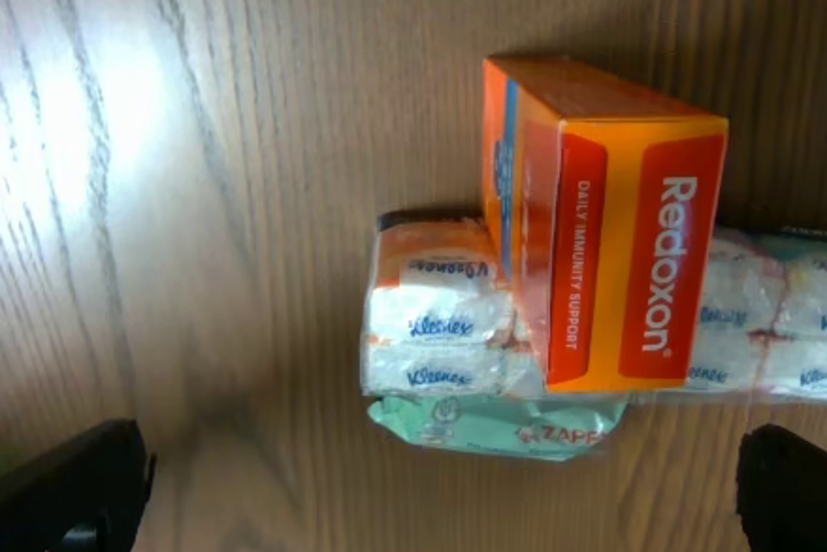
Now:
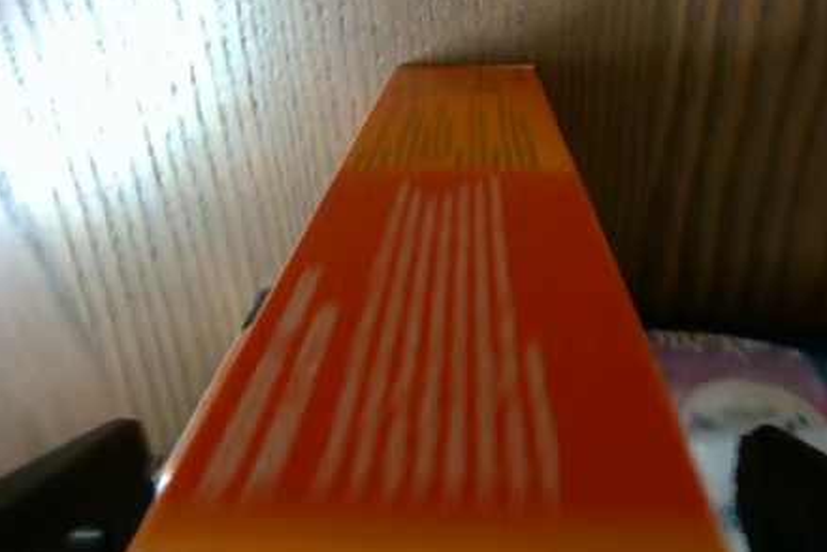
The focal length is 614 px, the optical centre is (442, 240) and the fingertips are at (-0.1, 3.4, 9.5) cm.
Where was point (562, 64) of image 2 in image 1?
[586, 55]
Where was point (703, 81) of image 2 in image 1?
[669, 66]
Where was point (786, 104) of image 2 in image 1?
[718, 78]
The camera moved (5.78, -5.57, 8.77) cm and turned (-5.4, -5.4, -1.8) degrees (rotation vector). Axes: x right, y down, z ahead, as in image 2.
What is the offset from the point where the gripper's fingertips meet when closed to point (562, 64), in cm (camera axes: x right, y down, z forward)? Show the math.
Same point in image 1: (586, 55)
Lens distortion: small
With the camera's turn undone = (586, 55) rotated by (5.4, 5.4, 1.8) degrees = (662, -11)
Parallax in x = 662 - 562 = 100 px
Pixels from centre = 662 - 442 = 220 px
Depth = (focal length * move right - pixels from centre * move ahead) / parallax = (614 * 5.78 - 220 * 8.77) / 100 = (3548.92 - 1929.4) / 100 = 1619.52 / 100 = 16.2 cm
Right of the camera = (x - centre x) * depth / focal length = (562 - 442) * 16.2 / 614 = 3.2 cm
Down from the camera = (y - centre y) * depth / focal length = (64 - 240) * 16.2 / 614 = -4.6 cm
From the fingertips = (right, down, depth) - fingertips = (3.2, -4.6, 16.2) - (-0.1, 3.4, 9.5) = (3.3, -8.0, 6.7) cm
Would the fingertips close on that exact spot? no
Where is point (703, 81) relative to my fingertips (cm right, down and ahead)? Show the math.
Same point in image 1: (669, 66)
Lens distortion: small
With the camera's turn undone = (669, 66) rotated by (5.4, 5.4, 1.8) degrees = (753, 1)
Parallax in y = 1 - 81 = -80 px
Pixels from centre = 1 - 240 = -239 px
Depth = (focal length * move down - pixels from centre * move ahead) / parallax = (614 * (-5.57) - (-239) * 8.77) / (-80) = (-3419.98 - (-2096.03)) / (-80) = -1323.95 / (-80) = 16.5 cm
Right of the camera = (x - centre x) * depth / focal length = (703 - 442) * 16.5 / 614 = 7.0 cm
Down from the camera = (y - centre y) * depth / focal length = (81 - 240) * 16.5 / 614 = -4.3 cm
From the fingertips = (right, down, depth) - fingertips = (7.0, -4.3, 16.5) - (-0.1, 3.4, 9.5) = (7.1, -7.7, 7.0) cm
Would the fingertips close on that exact spot? no
